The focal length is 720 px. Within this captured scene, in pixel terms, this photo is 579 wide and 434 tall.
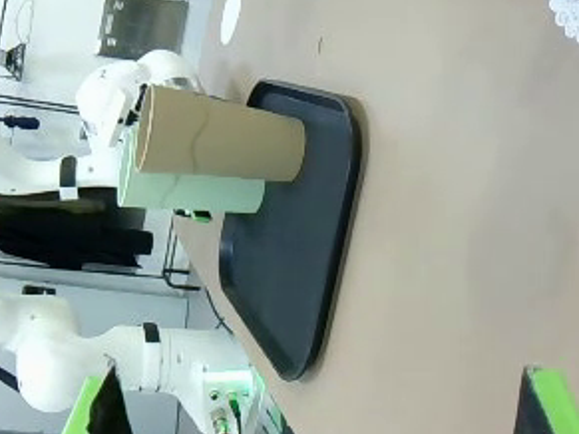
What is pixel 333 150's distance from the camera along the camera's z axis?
0.632 metres

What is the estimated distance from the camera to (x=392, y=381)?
502 millimetres

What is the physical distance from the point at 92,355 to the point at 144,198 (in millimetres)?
429

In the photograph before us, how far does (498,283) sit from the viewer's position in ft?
1.322

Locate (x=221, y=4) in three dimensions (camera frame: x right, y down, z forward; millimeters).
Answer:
(-115, -353, 1167)

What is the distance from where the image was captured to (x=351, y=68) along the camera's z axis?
24.90 inches

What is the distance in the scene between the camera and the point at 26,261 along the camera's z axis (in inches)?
169.51

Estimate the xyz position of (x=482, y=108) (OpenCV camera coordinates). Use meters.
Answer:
(0.120, -0.067, 0.434)

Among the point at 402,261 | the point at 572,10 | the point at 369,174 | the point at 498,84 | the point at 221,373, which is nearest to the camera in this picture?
the point at 572,10

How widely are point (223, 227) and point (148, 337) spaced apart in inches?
13.04

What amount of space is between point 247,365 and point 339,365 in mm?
597

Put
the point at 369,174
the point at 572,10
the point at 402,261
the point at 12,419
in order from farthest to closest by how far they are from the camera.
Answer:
the point at 12,419 → the point at 369,174 → the point at 402,261 → the point at 572,10

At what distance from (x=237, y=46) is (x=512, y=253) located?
0.723 m

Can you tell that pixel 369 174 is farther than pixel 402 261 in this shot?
Yes

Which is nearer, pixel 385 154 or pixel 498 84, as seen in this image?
pixel 498 84

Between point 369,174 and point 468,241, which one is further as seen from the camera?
point 369,174

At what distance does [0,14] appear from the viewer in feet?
13.032

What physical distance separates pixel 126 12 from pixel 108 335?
347.5 cm

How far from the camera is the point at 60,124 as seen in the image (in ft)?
13.774

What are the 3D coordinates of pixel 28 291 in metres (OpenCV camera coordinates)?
(-1.647, 0.479, 4.349)

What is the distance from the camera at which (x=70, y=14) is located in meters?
4.112

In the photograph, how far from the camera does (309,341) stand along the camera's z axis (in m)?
0.626

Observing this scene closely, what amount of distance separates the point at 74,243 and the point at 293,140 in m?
3.906
